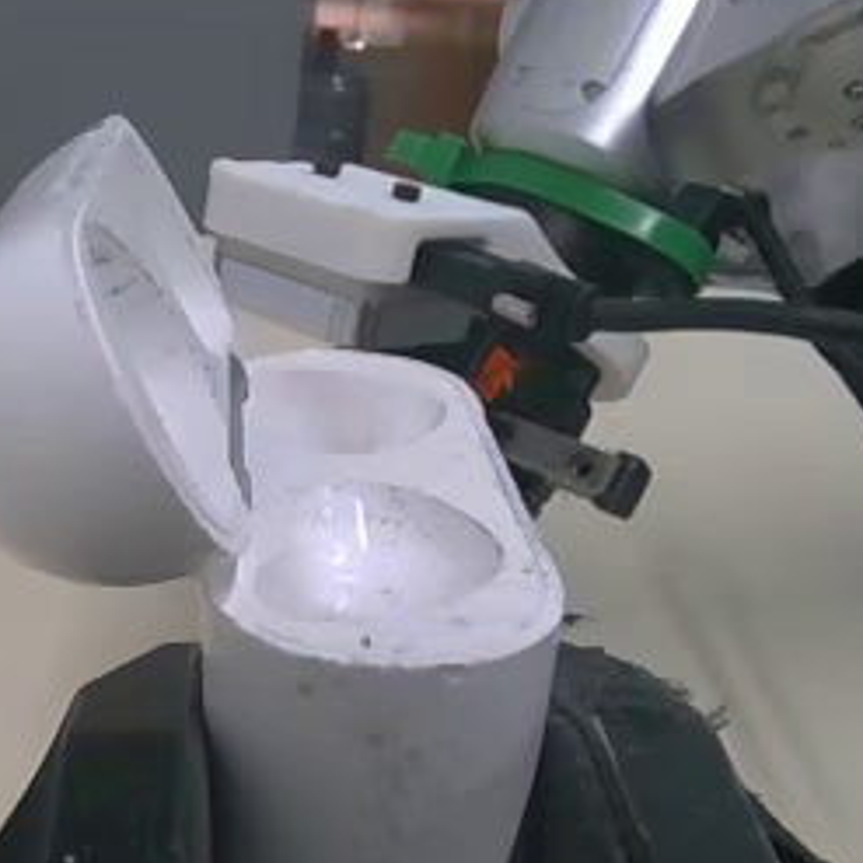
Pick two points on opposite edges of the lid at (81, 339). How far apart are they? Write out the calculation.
True size: about 2.9 cm
Endpoints: (76, 142), (89, 582)
Size in pixels = sqrt((89 - 76)^2 + (582 - 142)^2) = 440 px
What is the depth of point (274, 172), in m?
0.255
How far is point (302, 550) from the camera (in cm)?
7.9
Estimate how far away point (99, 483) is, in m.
0.075
